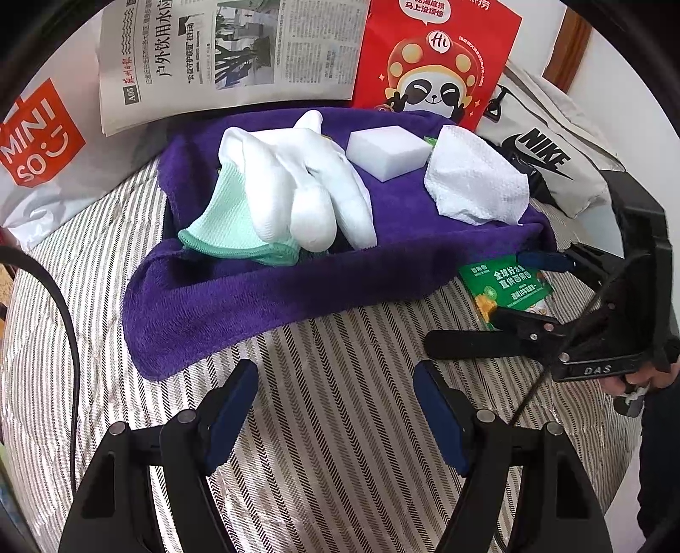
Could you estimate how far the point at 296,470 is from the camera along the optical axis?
109 millimetres

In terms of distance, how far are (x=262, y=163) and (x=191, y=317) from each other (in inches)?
3.16

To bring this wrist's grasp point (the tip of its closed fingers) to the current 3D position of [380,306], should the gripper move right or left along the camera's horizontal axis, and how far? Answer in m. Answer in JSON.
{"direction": "right", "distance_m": 0.028}

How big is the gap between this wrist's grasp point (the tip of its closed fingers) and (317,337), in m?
0.022

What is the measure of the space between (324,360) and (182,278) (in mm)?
87

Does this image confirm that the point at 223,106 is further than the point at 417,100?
No

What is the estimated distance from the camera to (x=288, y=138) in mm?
137

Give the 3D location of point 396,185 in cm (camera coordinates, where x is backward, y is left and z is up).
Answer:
(-22.2, -5.6, 10.1)

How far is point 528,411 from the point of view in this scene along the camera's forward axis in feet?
0.452

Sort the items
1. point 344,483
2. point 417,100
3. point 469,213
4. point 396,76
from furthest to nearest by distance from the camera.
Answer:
1. point 417,100
2. point 396,76
3. point 469,213
4. point 344,483

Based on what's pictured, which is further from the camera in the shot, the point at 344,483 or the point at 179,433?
the point at 344,483

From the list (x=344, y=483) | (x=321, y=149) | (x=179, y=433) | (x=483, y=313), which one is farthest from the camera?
(x=483, y=313)

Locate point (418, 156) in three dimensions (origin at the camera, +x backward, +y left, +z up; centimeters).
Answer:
(-22.3, -8.2, 13.7)

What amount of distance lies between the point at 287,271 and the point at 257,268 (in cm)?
1.7

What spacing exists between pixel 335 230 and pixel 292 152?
59mm

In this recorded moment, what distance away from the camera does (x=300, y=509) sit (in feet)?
0.321

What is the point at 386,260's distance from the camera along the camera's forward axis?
0.138 meters

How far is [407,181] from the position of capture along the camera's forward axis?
0.229 m

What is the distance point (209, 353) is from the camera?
0.424 feet

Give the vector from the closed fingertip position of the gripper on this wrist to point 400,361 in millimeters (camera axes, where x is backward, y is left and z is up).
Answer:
(-16, -38, -4)

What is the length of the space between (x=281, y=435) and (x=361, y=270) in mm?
95

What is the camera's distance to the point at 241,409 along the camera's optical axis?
0.089m

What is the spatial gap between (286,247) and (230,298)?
0.036m

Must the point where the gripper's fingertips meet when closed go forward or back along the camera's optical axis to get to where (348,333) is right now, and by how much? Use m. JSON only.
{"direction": "forward", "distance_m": 0.020}

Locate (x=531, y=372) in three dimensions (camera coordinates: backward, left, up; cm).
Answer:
(-15.4, -15.2, -6.0)

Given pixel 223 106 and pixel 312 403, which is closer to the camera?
pixel 312 403

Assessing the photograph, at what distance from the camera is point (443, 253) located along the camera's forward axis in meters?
0.151
